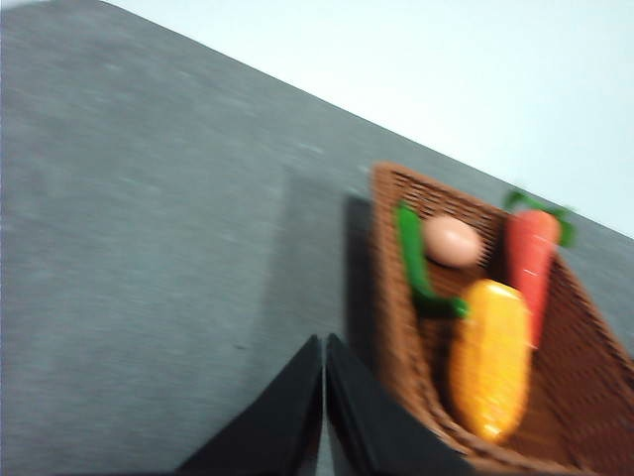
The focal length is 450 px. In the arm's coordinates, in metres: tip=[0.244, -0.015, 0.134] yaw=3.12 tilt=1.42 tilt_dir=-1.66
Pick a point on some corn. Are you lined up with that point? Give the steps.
Corn: at (490, 358)
Where the gripper would land if lowered vertically: below the image
Gap right in the image: about 0.130 m
Gap up in the image: about 0.102 m
Image right, in the arm's axes = (cos(yaw), sin(yaw)) = (cos(3.12), sin(3.12)) = (-1.000, 0.022)
Image up, in the arm's axes = (-sin(yaw), cos(yaw)) = (-0.022, -1.000)
Move = gap right * image right + gap up * image up = 0.130 * (-1.000, 0.022) + 0.102 * (-0.022, -1.000) = (-0.132, -0.099) m
Goal = tip + move = (0.244, -0.015) + (-0.132, -0.099) = (0.112, -0.114) m
Distance to move = sqrt((-0.132)^2 + (-0.099)^2) = 0.165 m
Lined up (within 0.02 m)? 0.165 >= 0.02, so no
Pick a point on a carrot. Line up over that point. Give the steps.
Carrot: at (532, 262)
Where the gripper would land if lowered vertically: below the image
Gap right in the image: about 0.212 m
Gap up in the image: about 0.235 m
Image right, in the arm's axes = (cos(yaw), sin(yaw)) = (cos(3.12), sin(3.12)) = (-1.000, 0.022)
Image up, in the arm's axes = (-sin(yaw), cos(yaw)) = (-0.022, -1.000)
Move = gap right * image right + gap up * image up = 0.212 * (-1.000, 0.022) + 0.235 * (-0.022, -1.000) = (-0.217, -0.230) m
Goal = tip + move = (0.244, -0.015) + (-0.217, -0.230) = (0.027, -0.245) m
Distance to move = sqrt((-0.217)^2 + (-0.230)^2) = 0.316 m
Lined up to begin with (within 0.02 m)? 0.316 >= 0.02, so no
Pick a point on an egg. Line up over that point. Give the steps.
Egg: at (453, 241)
Where the gripper would land if lowered vertically: below the image
Gap right in the image: about 0.147 m
Gap up in the image: about 0.249 m
Image right, in the arm's axes = (cos(yaw), sin(yaw)) = (cos(3.12), sin(3.12)) = (-1.000, 0.022)
Image up, in the arm's axes = (-sin(yaw), cos(yaw)) = (-0.022, -1.000)
Move = gap right * image right + gap up * image up = 0.147 * (-1.000, 0.022) + 0.249 * (-0.022, -1.000) = (-0.152, -0.246) m
Goal = tip + move = (0.244, -0.015) + (-0.152, -0.246) = (0.092, -0.261) m
Distance to move = sqrt((-0.152)^2 + (-0.246)^2) = 0.289 m
Lined up to begin with (within 0.02 m)? 0.289 >= 0.02, so no
